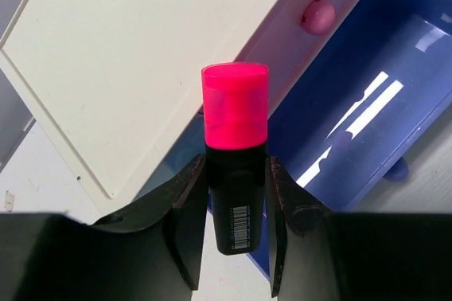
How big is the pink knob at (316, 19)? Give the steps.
True size ≈ 1.9 cm
Edges: (306, 30), (332, 4)
Size in pixels = sqrt((332 - 306)^2 + (30 - 4)^2) = 37 px
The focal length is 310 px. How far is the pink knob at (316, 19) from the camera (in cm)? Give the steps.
Depth = focal length * true size / size in pixels = 310 * 1.9 / 37 = 15.9 cm
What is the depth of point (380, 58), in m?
0.265
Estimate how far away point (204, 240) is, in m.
0.320
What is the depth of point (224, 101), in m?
0.121
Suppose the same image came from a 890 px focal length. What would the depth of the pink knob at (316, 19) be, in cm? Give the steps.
Depth = focal length * true size / size in pixels = 890 * 1.9 / 37 = 45.7 cm
